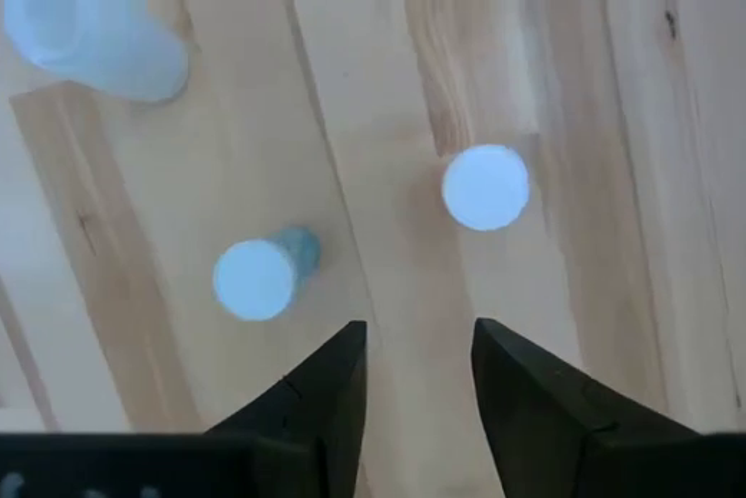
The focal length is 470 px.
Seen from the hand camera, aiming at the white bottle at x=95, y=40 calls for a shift up.
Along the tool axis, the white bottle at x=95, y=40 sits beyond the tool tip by 6.7 centimetres.
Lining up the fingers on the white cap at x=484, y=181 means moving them 2.3 centimetres to the right and 2.8 centimetres up.
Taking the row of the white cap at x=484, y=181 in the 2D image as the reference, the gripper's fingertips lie below it.
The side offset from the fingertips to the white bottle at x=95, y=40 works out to 10.0 centimetres to the left.
